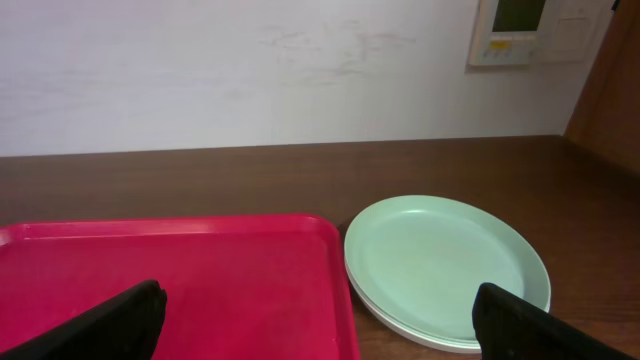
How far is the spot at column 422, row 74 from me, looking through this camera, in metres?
0.576 m
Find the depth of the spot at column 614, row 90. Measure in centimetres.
56.0 cm
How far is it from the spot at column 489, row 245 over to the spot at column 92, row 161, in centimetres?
63.7 cm
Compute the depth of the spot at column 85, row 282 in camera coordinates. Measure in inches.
12.7 in
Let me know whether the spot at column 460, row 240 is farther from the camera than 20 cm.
yes
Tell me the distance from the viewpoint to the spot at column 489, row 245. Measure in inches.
13.7 in
